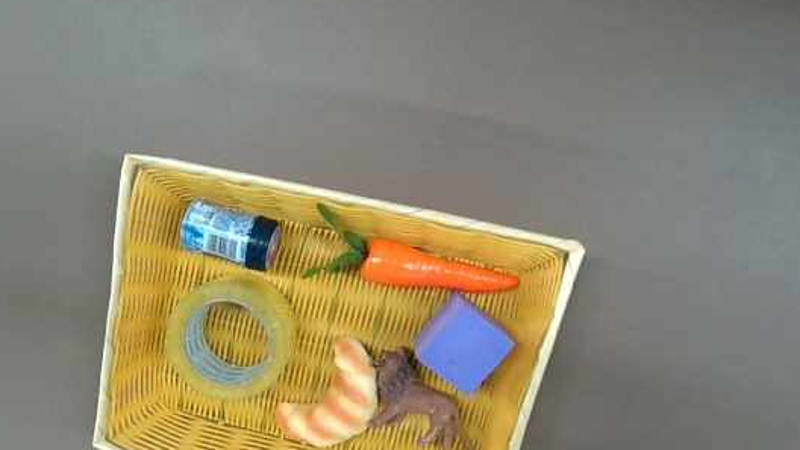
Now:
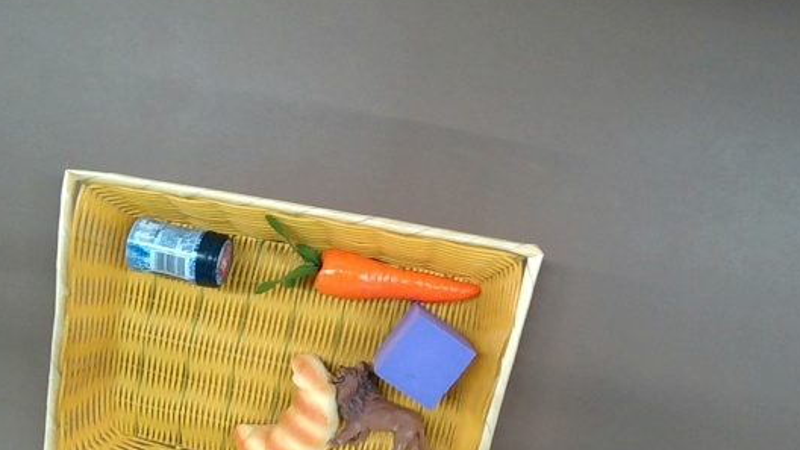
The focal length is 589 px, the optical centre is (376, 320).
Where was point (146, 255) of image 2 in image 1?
[199, 236]
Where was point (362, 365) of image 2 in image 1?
[403, 350]
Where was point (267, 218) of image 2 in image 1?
[318, 207]
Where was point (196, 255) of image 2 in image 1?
[248, 239]
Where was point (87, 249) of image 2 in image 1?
[142, 230]
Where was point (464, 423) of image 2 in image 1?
[498, 408]
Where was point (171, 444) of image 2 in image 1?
[214, 419]
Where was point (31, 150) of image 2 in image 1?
[85, 132]
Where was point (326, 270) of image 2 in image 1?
[373, 258]
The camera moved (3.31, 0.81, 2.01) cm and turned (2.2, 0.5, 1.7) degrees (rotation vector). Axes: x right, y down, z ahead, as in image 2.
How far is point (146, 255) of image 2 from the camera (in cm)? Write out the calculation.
In image 1: (199, 236)
Lens distortion: small
With the camera's turn undone = (199, 236) rotated by (-2.2, -0.5, -1.7) degrees = (192, 264)
Parallax in x = 192 - 146 = 46 px
Pixels from centre = 192 - 376 = -184 px
Depth = (focal length * move right - pixels from centre * move ahead) / parallax = (589 * 3.31 - (-184) * 2.01) / 46 = (1949.59 - (-369.84)) / 46 = 2319.43 / 46 = 50.4 cm
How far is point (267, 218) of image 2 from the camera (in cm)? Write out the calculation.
In image 1: (318, 207)
Lens distortion: small
With the camera's turn undone = (318, 207) rotated by (-2.2, -0.5, -1.7) degrees = (310, 232)
Parallax in x = 310 - 267 = 43 px
Pixels from centre = 310 - 376 = -66 px
Depth = (focal length * move right - pixels from centre * move ahead) / parallax = (589 * 3.31 - (-66) * 2.01) / 43 = (1949.59 - (-132.66)) / 43 = 2082.25 / 43 = 48.4 cm
